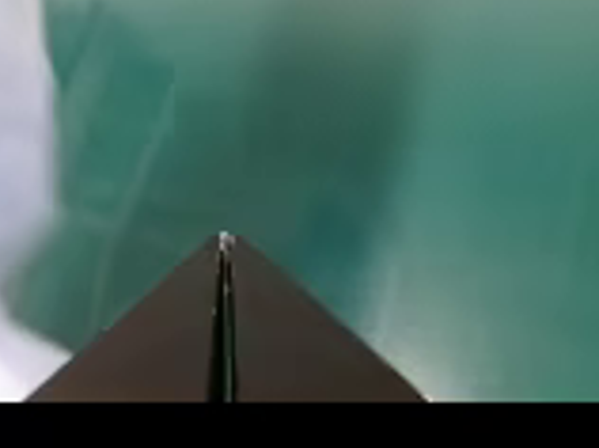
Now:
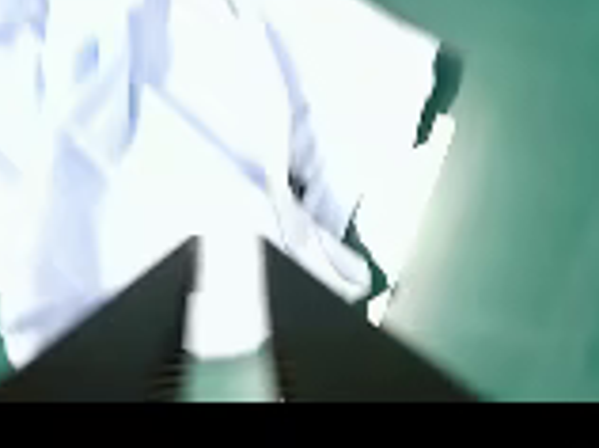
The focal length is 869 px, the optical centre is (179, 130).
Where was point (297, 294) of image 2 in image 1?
on the gripper
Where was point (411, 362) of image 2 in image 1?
on the gripper
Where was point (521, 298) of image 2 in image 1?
out of view
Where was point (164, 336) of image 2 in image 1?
on the gripper
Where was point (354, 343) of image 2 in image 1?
on the gripper
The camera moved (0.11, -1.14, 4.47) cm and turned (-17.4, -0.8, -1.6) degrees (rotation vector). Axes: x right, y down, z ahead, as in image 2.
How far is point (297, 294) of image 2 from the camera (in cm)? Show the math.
Same point in image 1: it moves with the camera, so can't triangulate
Estimated depth ≈ 13.7 cm
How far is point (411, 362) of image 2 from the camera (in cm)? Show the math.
Same point in image 1: it moves with the camera, so can't triangulate
Estimated depth ≈ 11.4 cm
